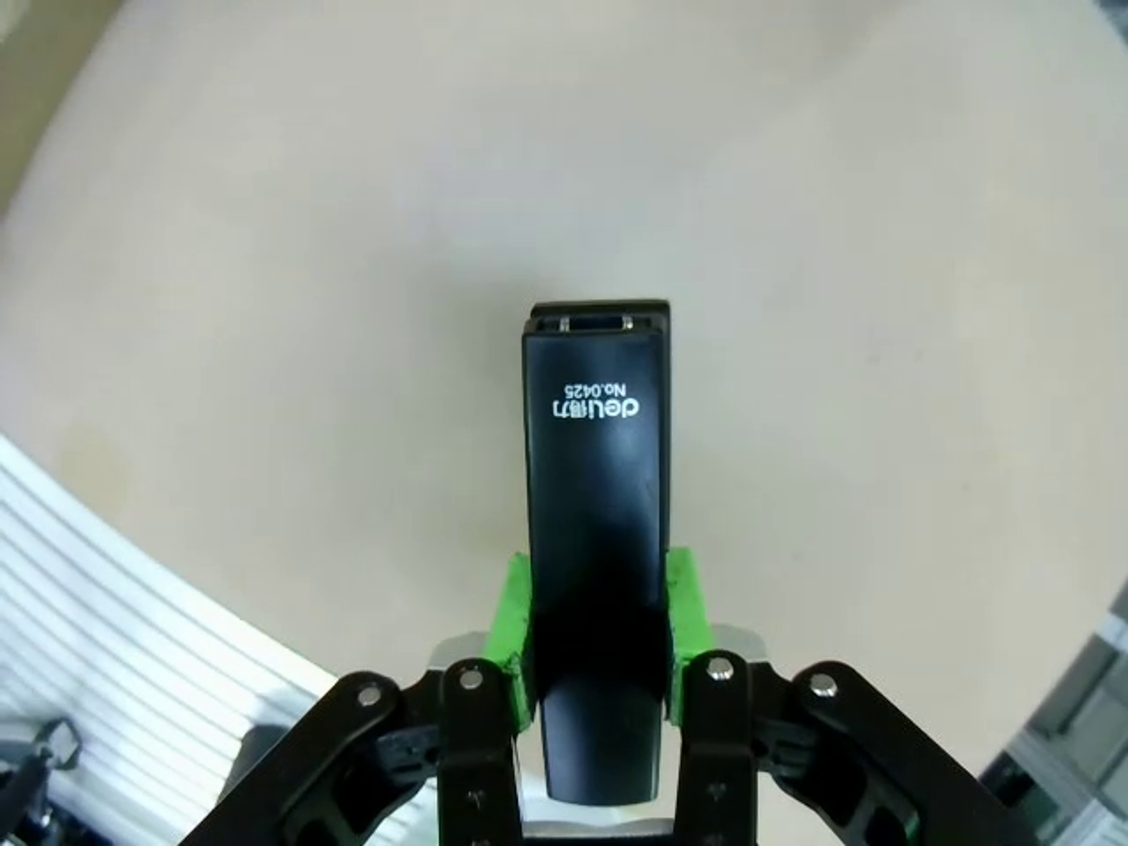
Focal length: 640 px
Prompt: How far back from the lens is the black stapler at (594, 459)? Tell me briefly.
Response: 124 mm or so.

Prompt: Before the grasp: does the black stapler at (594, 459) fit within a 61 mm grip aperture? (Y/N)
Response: Y

